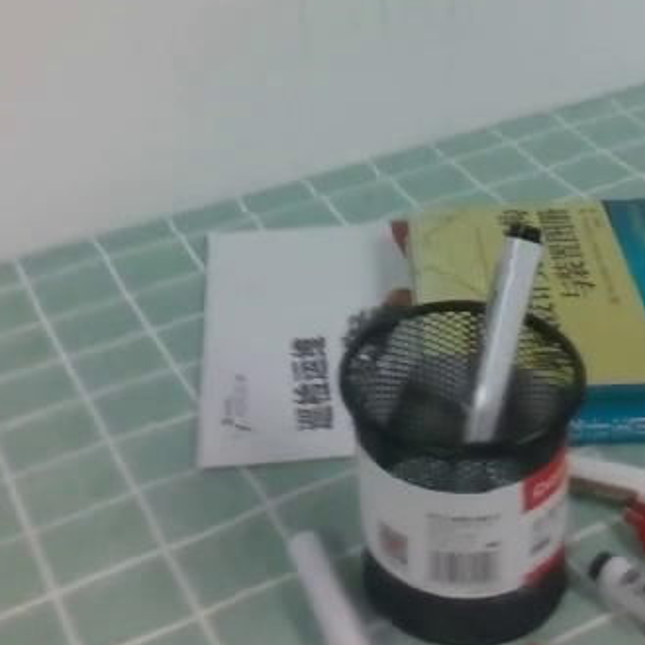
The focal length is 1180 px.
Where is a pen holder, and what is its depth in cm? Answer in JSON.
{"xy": [463, 520], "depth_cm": 41.6}
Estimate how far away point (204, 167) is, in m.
0.723
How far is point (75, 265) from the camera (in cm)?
69.5
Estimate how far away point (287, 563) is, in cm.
48.7
